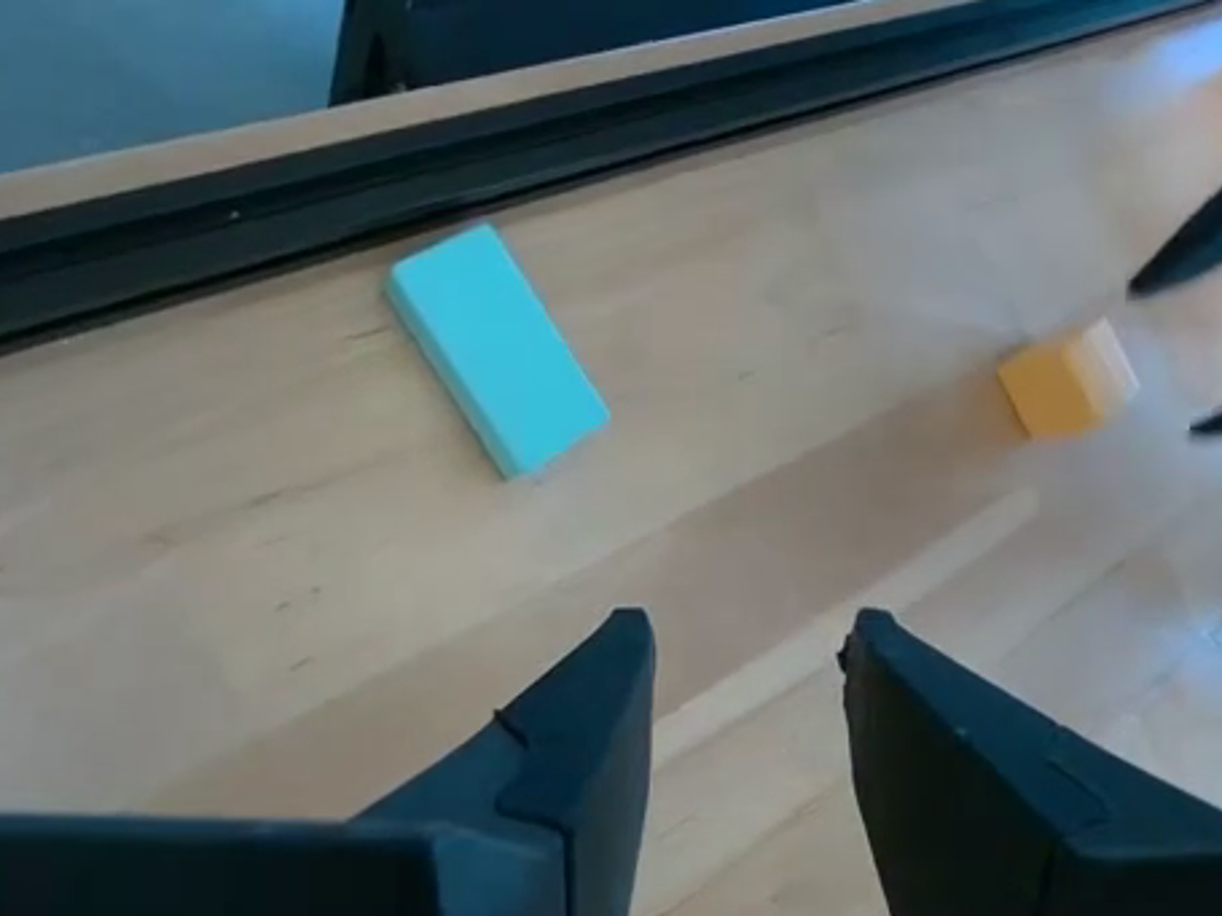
Question: Is the teal block @ <465, 296> more than 70 mm in width?
Answer: No

Question: Moving the wood block @ <1067, 377> toward the teal block @ <465, 296>: is that a move to the left or to the right in this view?
Answer: left

Question: Does the wood block @ <1067, 377> have a width above 30 mm?
Answer: Yes

